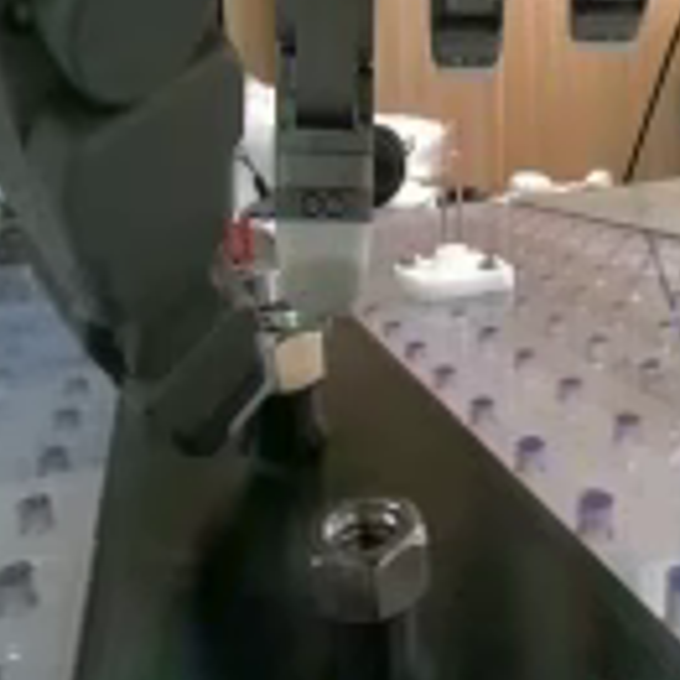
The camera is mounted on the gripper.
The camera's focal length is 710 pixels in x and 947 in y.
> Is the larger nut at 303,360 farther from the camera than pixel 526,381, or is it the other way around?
Between pixel 526,381 and the larger nut at 303,360, the one that lies farther from the camera is pixel 526,381.
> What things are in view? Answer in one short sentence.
There are dark gripper parts, metal hex nuts, a long black surface, a pale table with rows of holes, a white base with thin upright rods, and a wood-toned wall.
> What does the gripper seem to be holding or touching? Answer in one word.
nut
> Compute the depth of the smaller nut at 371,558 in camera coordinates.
The depth of the smaller nut at 371,558 is 3 in.
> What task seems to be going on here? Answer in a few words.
handling metal nuts on posts
